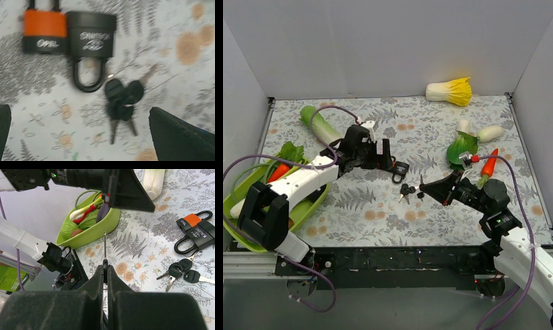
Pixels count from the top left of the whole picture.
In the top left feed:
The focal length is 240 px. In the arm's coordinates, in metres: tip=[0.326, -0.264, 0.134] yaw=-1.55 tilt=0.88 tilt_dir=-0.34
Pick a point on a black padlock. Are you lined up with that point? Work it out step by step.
Black padlock: at (91, 42)
Spot straight below the gripper: (37, 92)
Error right in the picture ≈ 0.051 m
Error up in the picture ≈ 0.054 m
Picture right, in the arm's axes = (cos(yaw), sin(yaw)) = (cos(-1.55), sin(-1.55)) = (0.021, -1.000)
Picture up, in the arm's axes = (-sin(yaw), cos(yaw)) = (1.000, 0.021)
Move = error right × picture right + error up × picture up = 0.051 × (0.021, -1.000) + 0.054 × (1.000, 0.021) = (0.055, -0.050) m
Goal = tip + move = (0.326, -0.264) + (0.055, -0.050) = (0.381, -0.314) m
Distance to move = √(0.055² + (-0.050)²) = 0.074 m
Lined up (within 0.02 m)? 0.074 ≥ 0.02, so no
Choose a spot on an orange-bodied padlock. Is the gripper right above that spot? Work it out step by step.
Orange-bodied padlock: at (44, 27)
Spot straight below the gripper: (37, 92)
Error right in the picture ≈ 0.001 m
Error up in the picture ≈ 0.067 m
Picture right, in the arm's axes = (cos(yaw), sin(yaw)) = (cos(-1.55), sin(-1.55)) = (0.021, -1.000)
Picture up, in the arm's axes = (-sin(yaw), cos(yaw)) = (1.000, 0.021)
Move = error right × picture right + error up × picture up = 0.001 × (0.021, -1.000) + 0.067 × (1.000, 0.021) = (0.067, 0.000) m
Goal = tip + move = (0.326, -0.264) + (0.067, 0.000) = (0.393, -0.264) m
Distance to move = √(0.067² + 0.000²) = 0.067 m
Lined up (within 0.02 m)? 0.067 ≥ 0.02, so no
